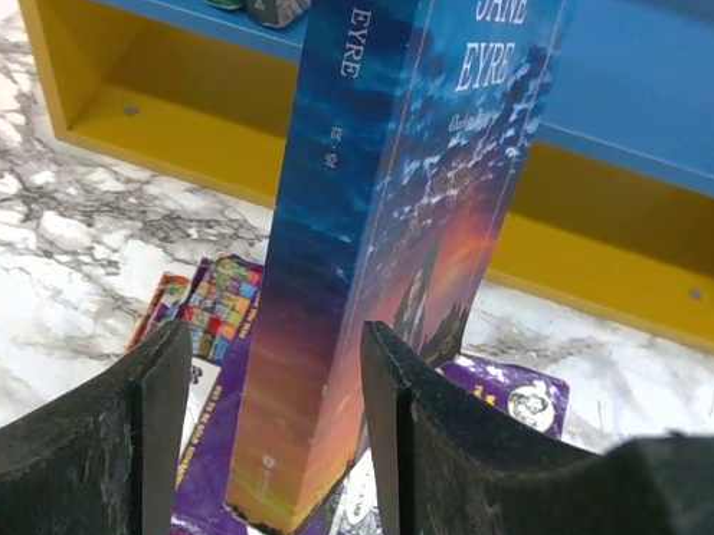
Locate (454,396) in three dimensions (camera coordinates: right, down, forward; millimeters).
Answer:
(15, 20, 99)

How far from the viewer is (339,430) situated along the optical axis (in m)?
0.20

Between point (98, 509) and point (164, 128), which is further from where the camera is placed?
point (164, 128)

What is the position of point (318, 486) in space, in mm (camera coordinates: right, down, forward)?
(-13, 70, 200)

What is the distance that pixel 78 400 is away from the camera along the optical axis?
9.3cm

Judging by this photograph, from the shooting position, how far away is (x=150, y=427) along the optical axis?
103mm

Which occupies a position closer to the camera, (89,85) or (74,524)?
(74,524)

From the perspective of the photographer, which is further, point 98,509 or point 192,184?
point 192,184

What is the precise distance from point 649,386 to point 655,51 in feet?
0.69

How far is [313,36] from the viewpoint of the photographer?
0.429 ft

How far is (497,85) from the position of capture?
20.4 centimetres

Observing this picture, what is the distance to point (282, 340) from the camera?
6.54 inches

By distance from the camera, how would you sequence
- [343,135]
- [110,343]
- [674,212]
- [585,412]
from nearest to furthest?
[343,135] → [110,343] → [585,412] → [674,212]

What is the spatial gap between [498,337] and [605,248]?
0.378ft

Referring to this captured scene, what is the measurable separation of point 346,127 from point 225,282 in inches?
7.42

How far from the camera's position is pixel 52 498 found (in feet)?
0.21

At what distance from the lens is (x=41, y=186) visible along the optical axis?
40.7 centimetres

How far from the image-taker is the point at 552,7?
0.22 m

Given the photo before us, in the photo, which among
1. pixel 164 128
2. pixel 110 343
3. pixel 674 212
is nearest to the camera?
pixel 110 343

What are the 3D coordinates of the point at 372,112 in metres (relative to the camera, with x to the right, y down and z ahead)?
(0.003, -0.033, 0.134)

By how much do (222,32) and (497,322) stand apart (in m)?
0.25

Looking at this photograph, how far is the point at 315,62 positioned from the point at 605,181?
42.2 centimetres

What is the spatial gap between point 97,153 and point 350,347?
0.33 m
